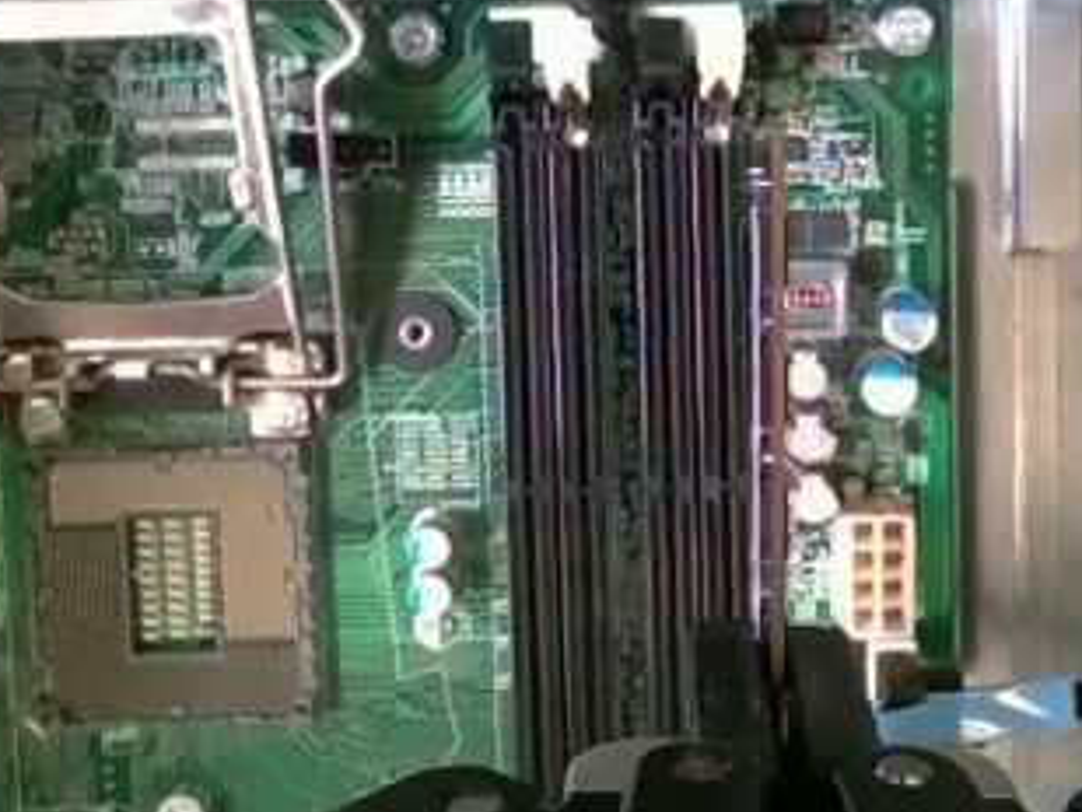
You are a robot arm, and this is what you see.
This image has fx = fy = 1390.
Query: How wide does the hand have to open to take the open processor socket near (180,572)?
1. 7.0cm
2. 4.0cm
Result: 2. 4.0cm
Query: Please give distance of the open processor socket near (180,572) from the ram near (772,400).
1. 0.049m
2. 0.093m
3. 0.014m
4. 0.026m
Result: 2. 0.093m
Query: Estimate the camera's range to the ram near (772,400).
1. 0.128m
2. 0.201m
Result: 2. 0.201m
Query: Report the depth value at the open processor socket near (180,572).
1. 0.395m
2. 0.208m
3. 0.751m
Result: 2. 0.208m
